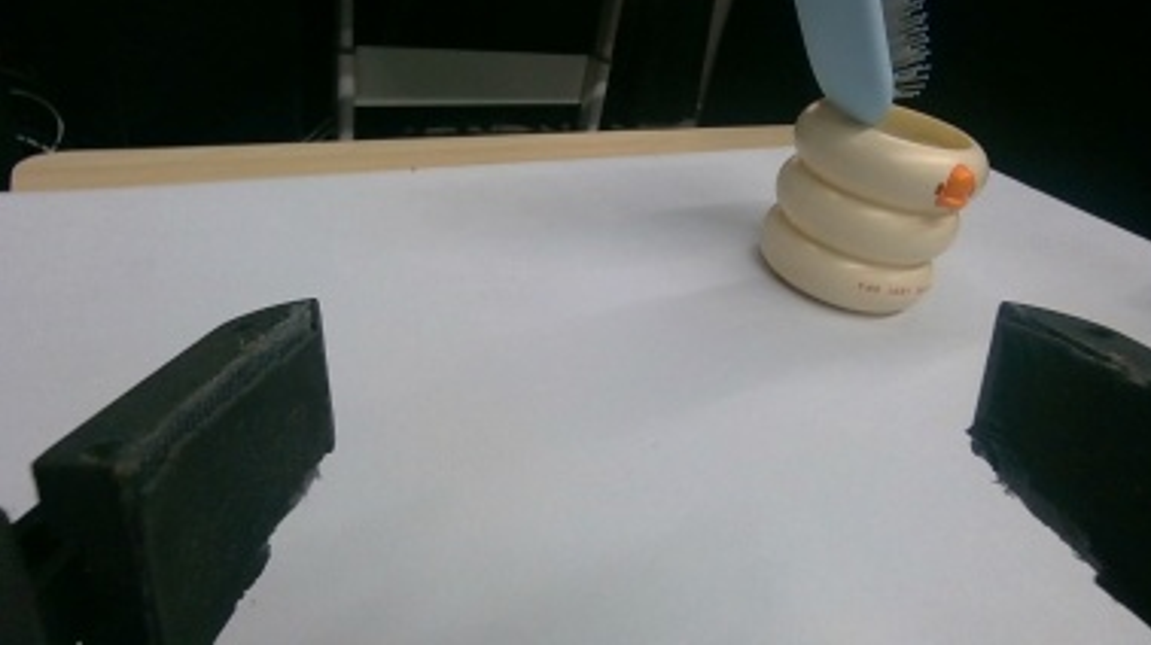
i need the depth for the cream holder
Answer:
0.331 metres.
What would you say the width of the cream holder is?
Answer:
I'd say 0.095 metres.
